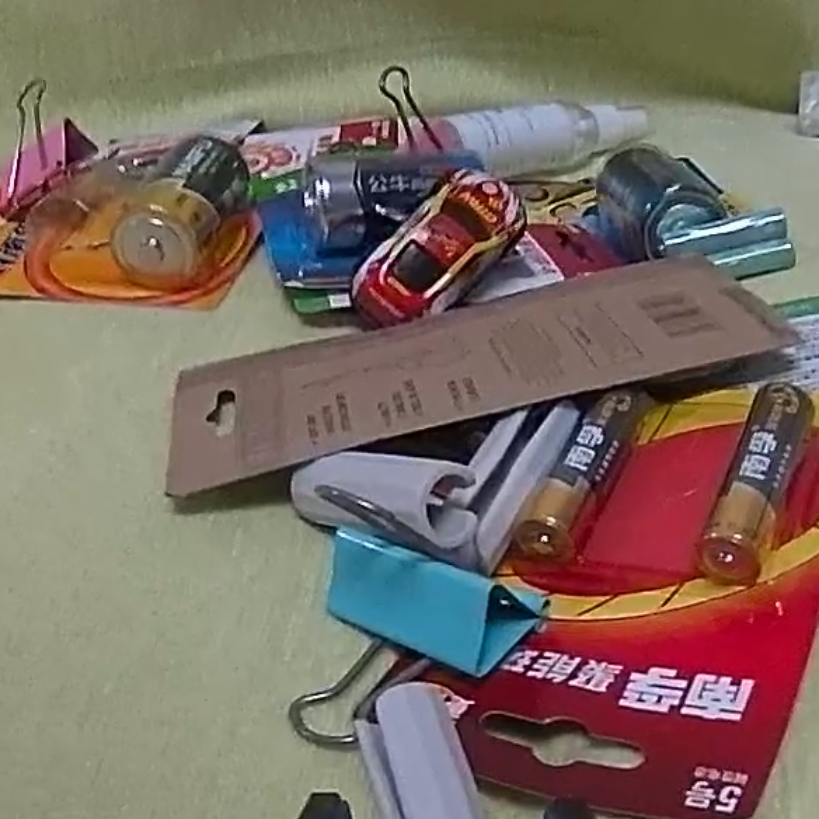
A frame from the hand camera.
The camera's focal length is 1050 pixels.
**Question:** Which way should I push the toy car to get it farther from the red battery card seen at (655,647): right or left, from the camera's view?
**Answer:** left

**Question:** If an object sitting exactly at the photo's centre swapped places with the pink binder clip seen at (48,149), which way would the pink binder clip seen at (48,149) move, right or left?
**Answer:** right

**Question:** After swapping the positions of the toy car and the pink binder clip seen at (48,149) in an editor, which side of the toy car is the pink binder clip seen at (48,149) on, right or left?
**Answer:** right

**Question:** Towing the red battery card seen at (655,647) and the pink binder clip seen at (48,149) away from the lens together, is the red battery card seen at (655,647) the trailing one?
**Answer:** yes

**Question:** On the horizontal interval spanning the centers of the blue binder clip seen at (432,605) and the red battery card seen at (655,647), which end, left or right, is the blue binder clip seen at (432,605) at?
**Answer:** left

